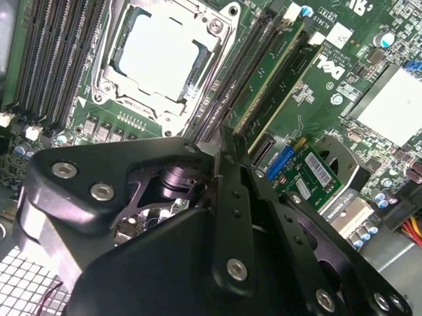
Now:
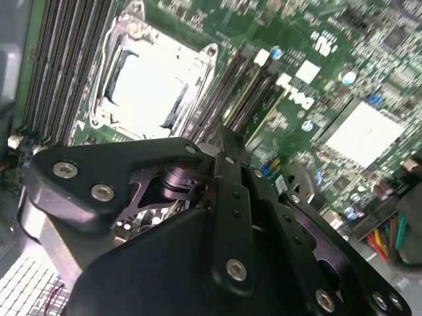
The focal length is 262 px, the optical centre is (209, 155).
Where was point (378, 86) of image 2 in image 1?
[416, 52]
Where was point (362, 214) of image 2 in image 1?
[395, 200]
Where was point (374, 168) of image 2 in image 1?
[408, 148]
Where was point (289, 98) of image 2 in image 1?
[318, 66]
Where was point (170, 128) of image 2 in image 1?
[183, 102]
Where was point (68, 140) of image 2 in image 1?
[67, 120]
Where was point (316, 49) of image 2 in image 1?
[350, 8]
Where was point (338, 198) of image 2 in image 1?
[367, 184]
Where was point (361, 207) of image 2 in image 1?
[392, 193]
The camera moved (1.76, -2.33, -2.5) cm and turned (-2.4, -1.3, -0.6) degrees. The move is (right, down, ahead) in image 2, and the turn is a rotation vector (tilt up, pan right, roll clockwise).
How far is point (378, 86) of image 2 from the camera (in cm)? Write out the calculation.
Same point in image 1: (416, 52)
Lens distortion: small
Without the rotation = (416, 52) rotated by (2.4, 1.3, 0.6) degrees = (431, 39)
Shift in x = 431 - 378 = 53 px
Pixels from centre = 431 - 209 = 222 px
Depth = (focal length × move right - pixels from centre × move ahead) / shift = (262 × 1.76 - 222 × (-2.5)) / 53 = (461.12 - (-555)) / 53 = 1016.12 / 53 = 19.2 cm
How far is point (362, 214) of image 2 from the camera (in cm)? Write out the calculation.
Same point in image 1: (395, 200)
Lens distortion: small
Without the rotation = (395, 200) rotated by (2.4, 1.3, 0.6) degrees = (402, 191)
Shift in x = 402 - 362 = 40 px
Pixels from centre = 402 - 209 = 193 px
Depth = (focal length × move right - pixels from centre × move ahead) / shift = (262 × 1.76 - 193 × (-2.5)) / 40 = (461.12 - (-482.5)) / 40 = 943.62 / 40 = 23.6 cm
